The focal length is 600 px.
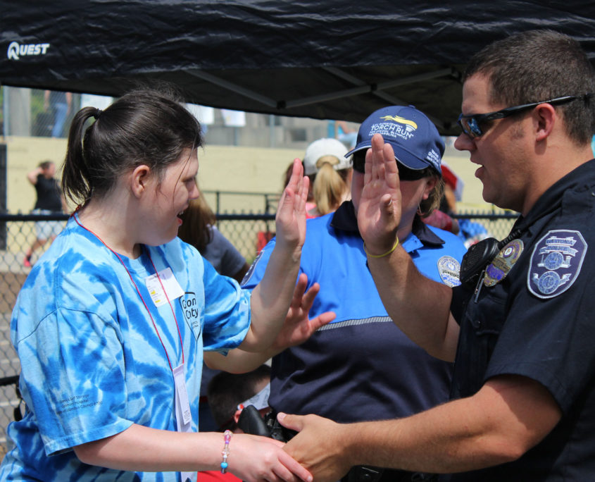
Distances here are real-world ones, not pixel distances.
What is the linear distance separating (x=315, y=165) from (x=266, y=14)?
1.87m

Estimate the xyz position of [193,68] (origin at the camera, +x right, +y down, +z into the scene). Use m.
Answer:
(-0.47, -0.78, 2.73)

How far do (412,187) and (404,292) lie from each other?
0.48 metres

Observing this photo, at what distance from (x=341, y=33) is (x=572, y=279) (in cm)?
164

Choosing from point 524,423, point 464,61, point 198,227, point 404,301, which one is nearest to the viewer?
point 524,423

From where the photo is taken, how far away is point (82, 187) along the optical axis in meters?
1.78

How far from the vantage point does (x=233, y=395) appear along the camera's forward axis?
3164mm

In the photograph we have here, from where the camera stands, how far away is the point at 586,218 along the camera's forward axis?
1.39 meters

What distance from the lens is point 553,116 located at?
1.54m

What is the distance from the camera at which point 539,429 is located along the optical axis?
1.34 m

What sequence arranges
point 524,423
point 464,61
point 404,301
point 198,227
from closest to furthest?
point 524,423, point 404,301, point 464,61, point 198,227

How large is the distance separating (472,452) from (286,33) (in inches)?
74.4

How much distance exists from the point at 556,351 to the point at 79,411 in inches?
43.9

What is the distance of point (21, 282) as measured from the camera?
29.6 ft

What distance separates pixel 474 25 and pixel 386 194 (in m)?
1.00

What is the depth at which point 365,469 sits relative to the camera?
6.41 feet

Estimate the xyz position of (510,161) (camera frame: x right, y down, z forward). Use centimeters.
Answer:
(58, -22, 163)

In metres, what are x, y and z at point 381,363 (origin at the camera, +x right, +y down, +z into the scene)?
(0.29, 0.42, 2.06)

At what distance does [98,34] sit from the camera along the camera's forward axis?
275cm

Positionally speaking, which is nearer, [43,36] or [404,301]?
[404,301]

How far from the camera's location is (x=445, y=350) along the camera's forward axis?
1993mm

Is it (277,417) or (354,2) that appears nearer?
(277,417)

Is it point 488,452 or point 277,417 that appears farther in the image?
point 277,417
